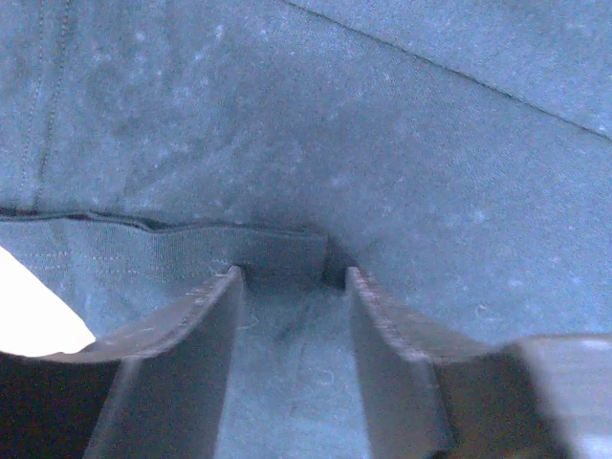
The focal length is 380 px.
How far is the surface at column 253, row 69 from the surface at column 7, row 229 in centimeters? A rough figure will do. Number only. 12
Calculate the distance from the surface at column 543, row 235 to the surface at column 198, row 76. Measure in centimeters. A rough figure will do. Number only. 14
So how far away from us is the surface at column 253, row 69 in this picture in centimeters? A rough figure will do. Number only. 12
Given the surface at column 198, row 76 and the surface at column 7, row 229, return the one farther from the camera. surface at column 7, row 229
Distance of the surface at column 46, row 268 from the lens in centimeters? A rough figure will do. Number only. 16
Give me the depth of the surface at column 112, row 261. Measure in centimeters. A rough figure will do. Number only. 15
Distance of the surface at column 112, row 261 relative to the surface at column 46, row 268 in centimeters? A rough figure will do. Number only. 3
